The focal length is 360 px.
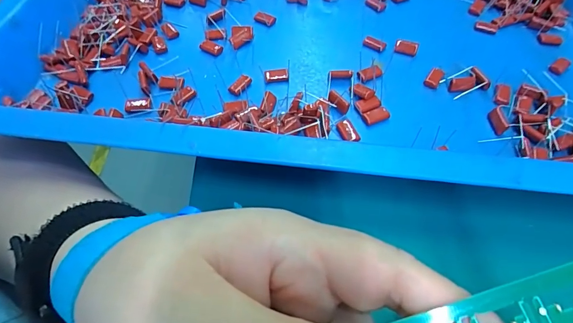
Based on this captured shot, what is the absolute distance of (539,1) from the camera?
28.5 centimetres

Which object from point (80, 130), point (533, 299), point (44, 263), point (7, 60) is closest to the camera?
point (533, 299)

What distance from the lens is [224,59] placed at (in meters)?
0.255

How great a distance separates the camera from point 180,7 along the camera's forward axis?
292 millimetres

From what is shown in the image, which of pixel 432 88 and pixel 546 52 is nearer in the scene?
pixel 432 88

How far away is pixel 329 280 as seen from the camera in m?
0.103

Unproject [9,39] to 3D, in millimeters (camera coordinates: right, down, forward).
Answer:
(-176, -77, 229)

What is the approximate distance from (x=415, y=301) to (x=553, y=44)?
266 mm

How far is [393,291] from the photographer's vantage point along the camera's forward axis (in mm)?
103

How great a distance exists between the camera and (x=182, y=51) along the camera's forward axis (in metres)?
0.259

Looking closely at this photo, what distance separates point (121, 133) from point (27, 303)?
0.260ft

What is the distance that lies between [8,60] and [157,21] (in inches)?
3.90

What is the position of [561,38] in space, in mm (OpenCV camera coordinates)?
(208, -93, 272)

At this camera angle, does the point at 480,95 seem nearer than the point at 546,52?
Yes

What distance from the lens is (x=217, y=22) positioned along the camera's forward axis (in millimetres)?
270

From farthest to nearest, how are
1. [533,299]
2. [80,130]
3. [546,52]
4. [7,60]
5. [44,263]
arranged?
[546,52] → [7,60] → [80,130] → [44,263] → [533,299]

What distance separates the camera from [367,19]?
0.277 m

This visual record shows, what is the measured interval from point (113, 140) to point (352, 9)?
8.30 inches

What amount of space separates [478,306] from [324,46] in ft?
0.682

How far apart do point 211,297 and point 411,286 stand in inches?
2.20

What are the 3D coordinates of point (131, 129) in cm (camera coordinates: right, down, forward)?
(-7.5, -1.6, 17.6)

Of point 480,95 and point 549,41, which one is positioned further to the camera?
point 549,41

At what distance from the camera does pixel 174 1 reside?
295mm
